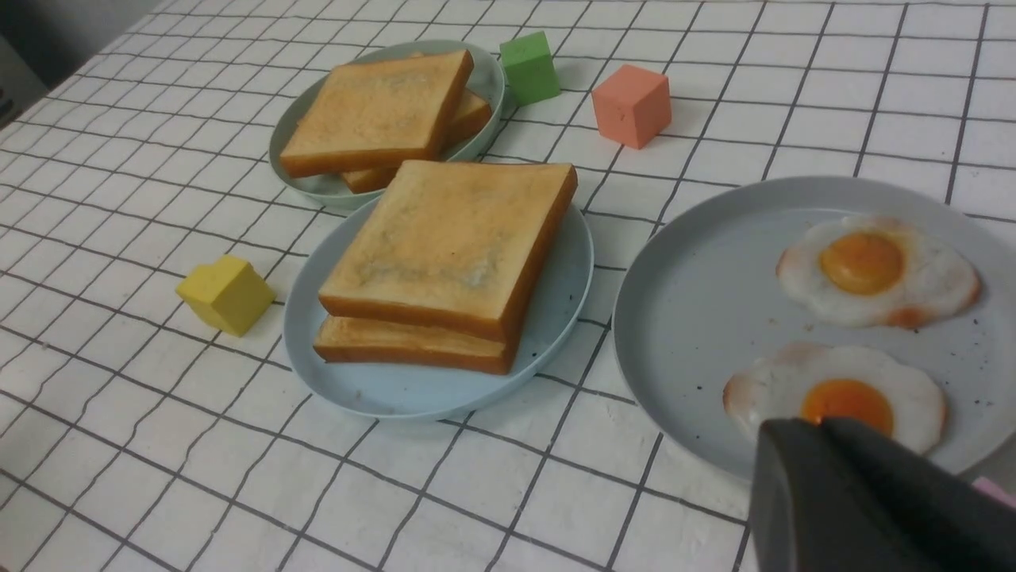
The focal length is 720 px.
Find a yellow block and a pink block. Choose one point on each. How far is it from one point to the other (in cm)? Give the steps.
Yellow block: pixel (224, 291), depth: about 43.7 cm
Pink block: pixel (633, 94), depth: about 45.6 cm
Offset across the image: about 28.0 cm
Depth offset = 45.6 - 43.7 = 1.9 cm
Total distance = sqrt(offset across the image^2 + depth offset^2) = sqrt(28.0^2 + 1.9^2) = 28.1 cm
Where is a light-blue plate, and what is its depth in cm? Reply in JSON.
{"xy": [379, 390], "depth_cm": 39.9}
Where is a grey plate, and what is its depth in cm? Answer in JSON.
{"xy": [707, 316], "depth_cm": 37.2}
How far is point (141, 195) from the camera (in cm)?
59.7
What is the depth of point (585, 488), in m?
0.331
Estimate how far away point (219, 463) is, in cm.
39.4
